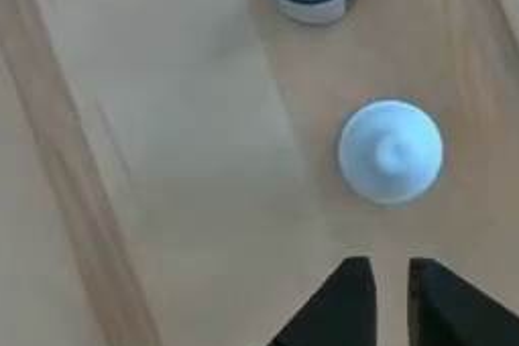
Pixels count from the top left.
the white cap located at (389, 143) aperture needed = 2 centimeters
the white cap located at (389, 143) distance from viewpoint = 14 centimeters
